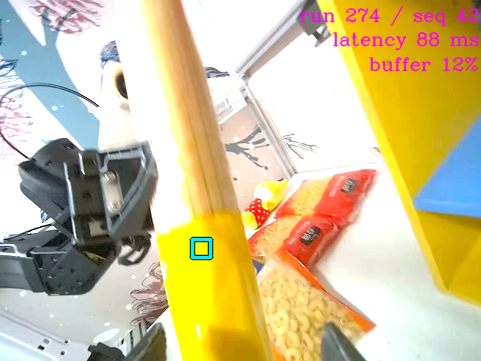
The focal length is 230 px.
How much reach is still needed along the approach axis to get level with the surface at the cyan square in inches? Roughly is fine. 1
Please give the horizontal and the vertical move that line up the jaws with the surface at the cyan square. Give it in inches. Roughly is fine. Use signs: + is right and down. [-1, -1]
